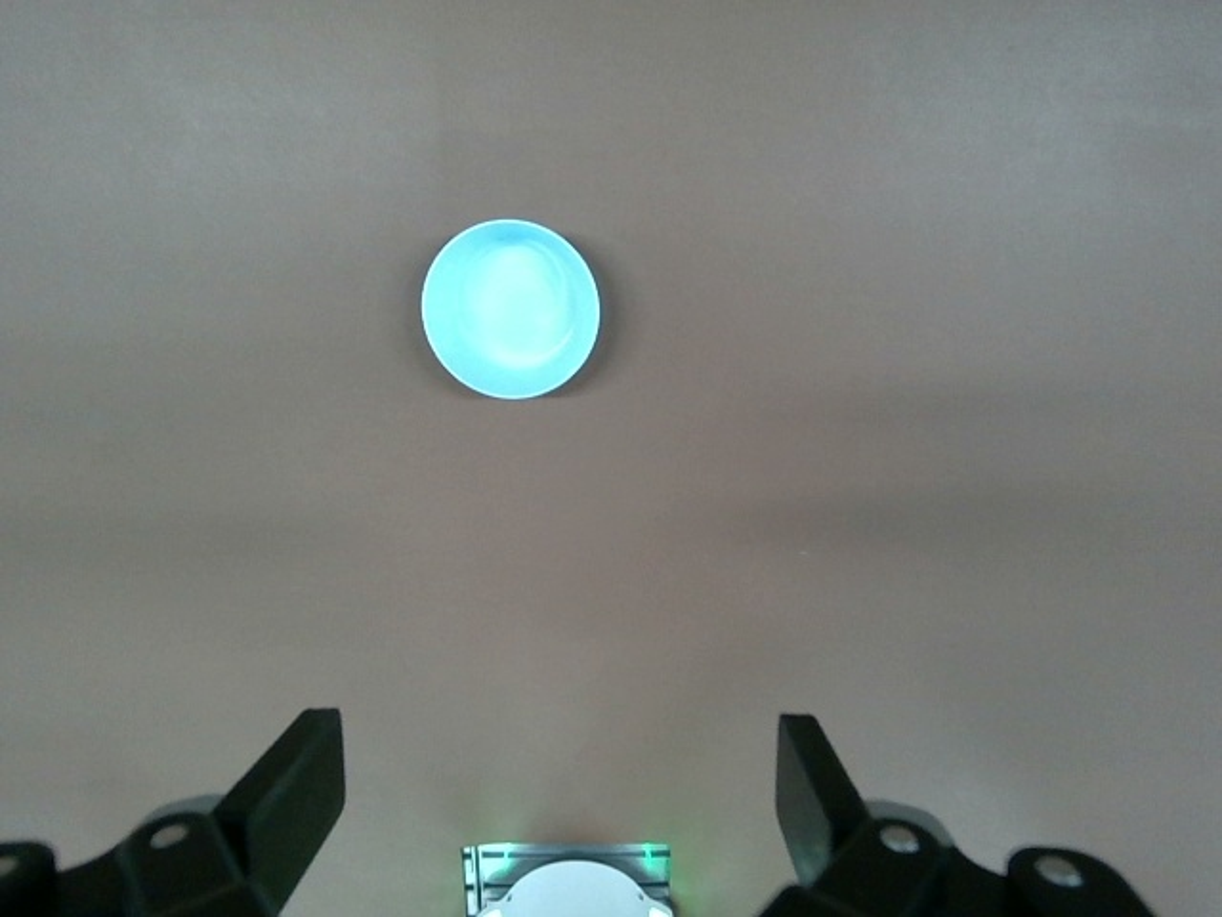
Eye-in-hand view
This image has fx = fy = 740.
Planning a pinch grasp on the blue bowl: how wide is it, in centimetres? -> 12.5
